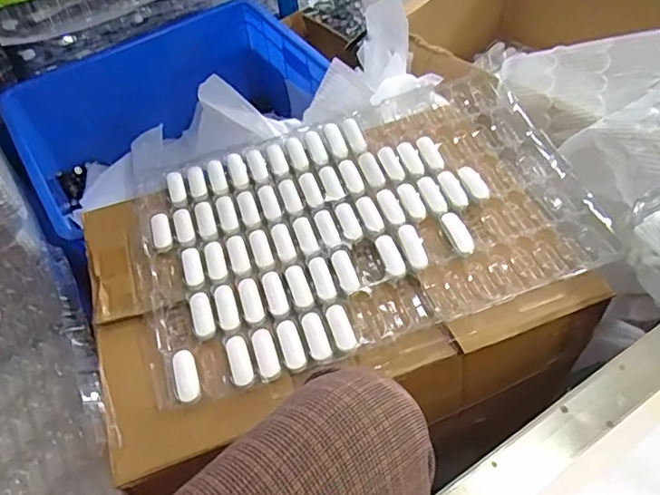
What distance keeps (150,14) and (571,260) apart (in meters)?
1.014

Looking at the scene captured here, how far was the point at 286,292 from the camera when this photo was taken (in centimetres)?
67.7

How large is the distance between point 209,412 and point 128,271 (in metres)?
0.236

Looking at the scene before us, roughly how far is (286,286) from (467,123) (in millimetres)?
387

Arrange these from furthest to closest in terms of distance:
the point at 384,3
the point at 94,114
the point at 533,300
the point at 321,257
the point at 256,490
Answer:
the point at 94,114, the point at 384,3, the point at 321,257, the point at 533,300, the point at 256,490

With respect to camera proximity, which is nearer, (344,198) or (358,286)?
(358,286)

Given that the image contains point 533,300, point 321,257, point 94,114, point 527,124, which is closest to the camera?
point 533,300

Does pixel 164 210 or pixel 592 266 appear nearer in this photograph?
pixel 592 266

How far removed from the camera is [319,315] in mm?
658

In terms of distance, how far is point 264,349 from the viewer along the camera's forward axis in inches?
24.67

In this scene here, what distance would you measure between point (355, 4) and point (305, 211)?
0.952 m

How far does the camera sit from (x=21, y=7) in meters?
1.025

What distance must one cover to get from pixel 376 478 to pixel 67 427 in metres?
0.411

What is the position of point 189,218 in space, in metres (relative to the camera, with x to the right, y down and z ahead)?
(-0.197, -0.041, 0.760)

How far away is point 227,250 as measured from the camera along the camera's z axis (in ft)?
2.372

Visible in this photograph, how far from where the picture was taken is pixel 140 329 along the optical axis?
67.3 cm

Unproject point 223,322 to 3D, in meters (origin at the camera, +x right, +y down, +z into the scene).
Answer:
(-0.128, 0.090, 0.653)

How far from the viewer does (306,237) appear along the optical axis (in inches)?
28.48

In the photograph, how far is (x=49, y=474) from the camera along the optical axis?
24.98 inches

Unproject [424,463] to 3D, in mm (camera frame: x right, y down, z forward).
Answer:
(70, 159, 398)

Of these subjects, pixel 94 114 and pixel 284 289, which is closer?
pixel 284 289

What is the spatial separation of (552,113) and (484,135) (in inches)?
6.87

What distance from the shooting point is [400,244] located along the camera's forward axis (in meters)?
0.697
